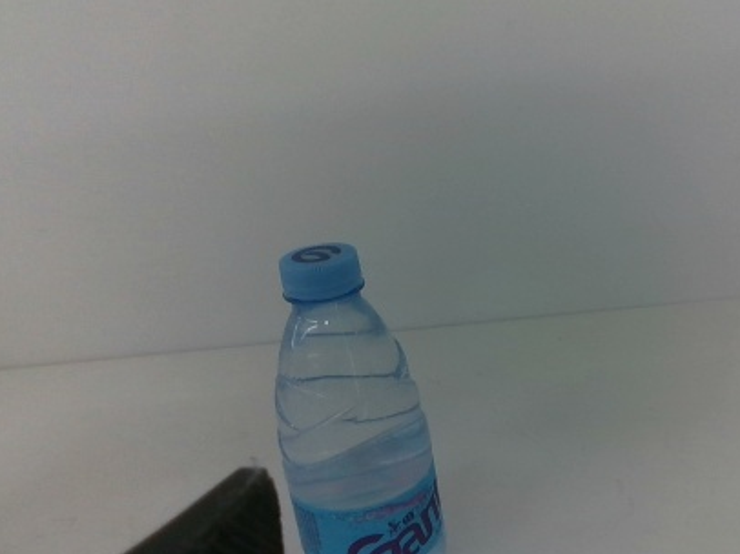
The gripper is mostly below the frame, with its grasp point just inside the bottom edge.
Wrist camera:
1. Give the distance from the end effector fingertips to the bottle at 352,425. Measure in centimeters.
That's about 23.2 cm.
